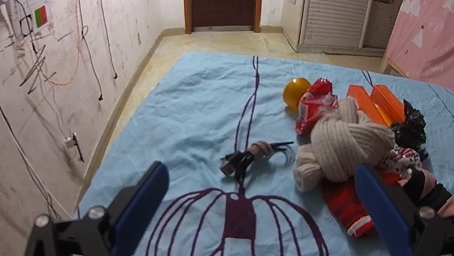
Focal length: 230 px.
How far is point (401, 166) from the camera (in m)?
0.189
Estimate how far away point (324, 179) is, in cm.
19.5
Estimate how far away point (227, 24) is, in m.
2.581
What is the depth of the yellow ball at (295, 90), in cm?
28.2
